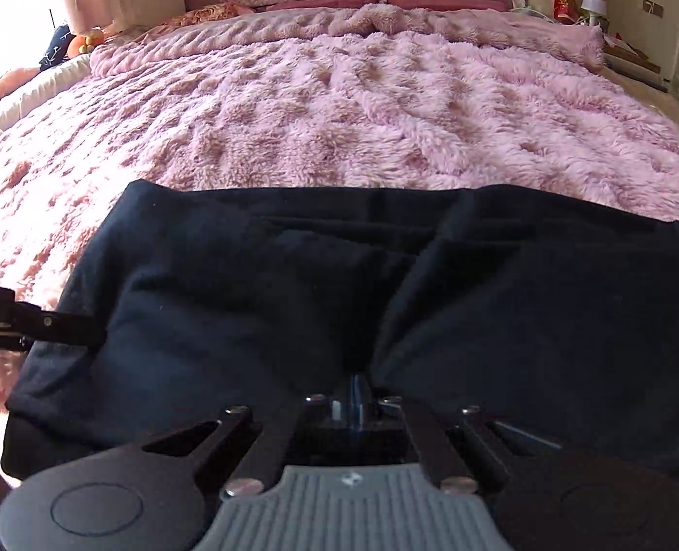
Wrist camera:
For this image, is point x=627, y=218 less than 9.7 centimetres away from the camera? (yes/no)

No.

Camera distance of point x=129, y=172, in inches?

13.2 inches.

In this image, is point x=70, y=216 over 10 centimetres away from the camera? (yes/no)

Yes.

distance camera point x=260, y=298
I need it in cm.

16.4 centimetres.

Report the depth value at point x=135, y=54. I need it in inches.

39.3 inches.

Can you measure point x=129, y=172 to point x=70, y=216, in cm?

8.0 centimetres.

